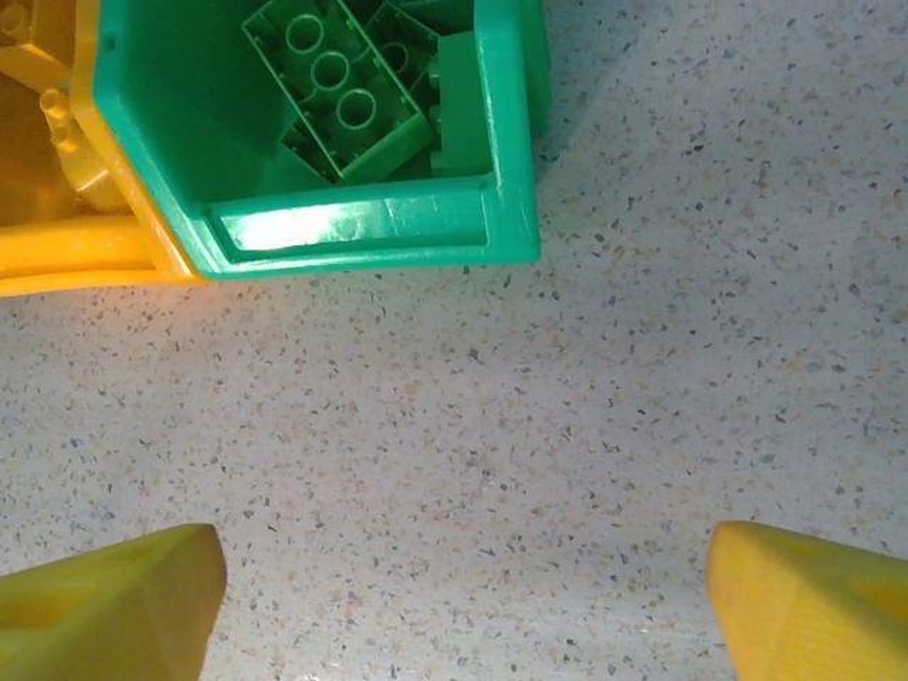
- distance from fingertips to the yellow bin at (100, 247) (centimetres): 18.2
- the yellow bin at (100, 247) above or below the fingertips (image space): above
